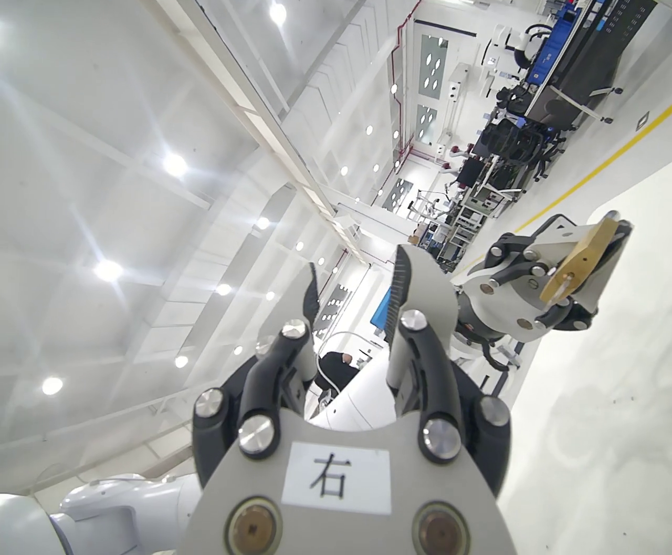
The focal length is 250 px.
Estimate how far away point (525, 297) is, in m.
0.18
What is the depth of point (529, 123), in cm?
353.9
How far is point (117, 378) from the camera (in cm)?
338.4
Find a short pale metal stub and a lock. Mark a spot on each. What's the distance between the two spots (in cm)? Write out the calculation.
Short pale metal stub: at (566, 281), depth ≈ 13.6 cm
Lock: at (583, 256), depth ≈ 12.6 cm
Offset across the image ≈ 1.4 cm
Depth offset = 13.6 − 12.6 = 1.0 cm
Straight-line distance = √(offset across the image² + depth offset²) = √(1.4² + 1.0²) = 1.7 cm
